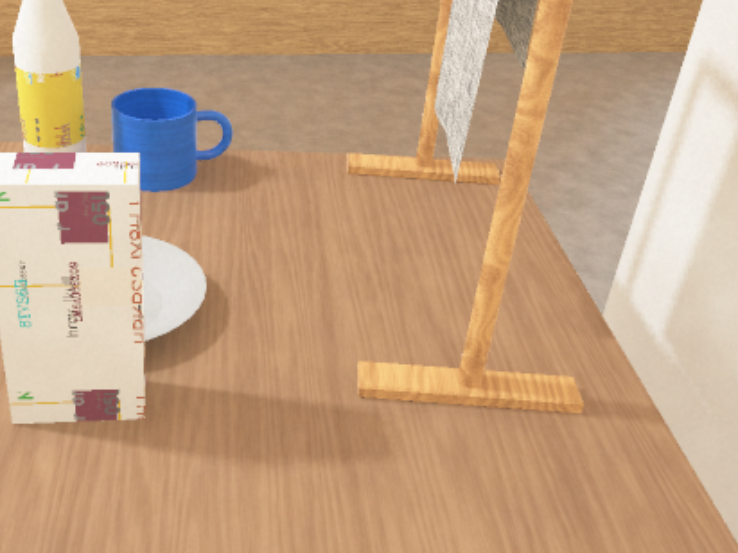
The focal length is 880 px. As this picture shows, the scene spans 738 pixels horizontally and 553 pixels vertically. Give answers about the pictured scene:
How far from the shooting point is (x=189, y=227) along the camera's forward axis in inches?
31.58

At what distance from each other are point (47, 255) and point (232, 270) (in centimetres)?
25.9

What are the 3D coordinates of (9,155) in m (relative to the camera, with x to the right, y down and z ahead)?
(-0.212, -0.071, 0.500)

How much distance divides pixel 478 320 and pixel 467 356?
0.107ft

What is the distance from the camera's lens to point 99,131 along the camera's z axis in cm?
248.6

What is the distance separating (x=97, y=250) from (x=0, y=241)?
5.5cm

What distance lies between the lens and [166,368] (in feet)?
2.079

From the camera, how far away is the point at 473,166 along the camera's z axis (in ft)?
3.110

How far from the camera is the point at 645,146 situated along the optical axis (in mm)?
2808

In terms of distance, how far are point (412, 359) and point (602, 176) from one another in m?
2.044

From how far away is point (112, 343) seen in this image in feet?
1.795

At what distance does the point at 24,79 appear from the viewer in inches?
30.82

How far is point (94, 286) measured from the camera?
20.50 inches

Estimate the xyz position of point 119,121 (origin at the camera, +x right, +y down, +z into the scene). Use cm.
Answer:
(-23.8, -14.9, 81.9)

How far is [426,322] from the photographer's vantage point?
2.366 ft

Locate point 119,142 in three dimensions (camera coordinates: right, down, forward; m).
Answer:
(-0.242, -0.130, 0.832)
